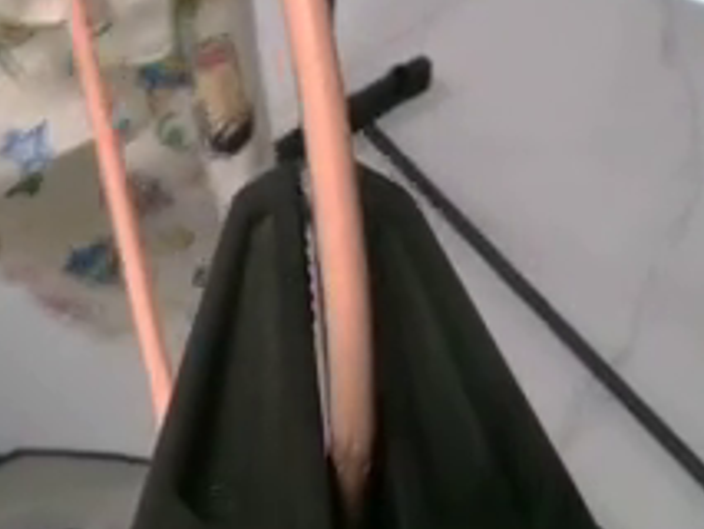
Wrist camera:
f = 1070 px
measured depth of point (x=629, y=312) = 1.4 meters
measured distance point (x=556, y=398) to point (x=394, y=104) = 0.5 meters
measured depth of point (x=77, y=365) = 1.2 meters
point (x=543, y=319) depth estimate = 1.3 meters
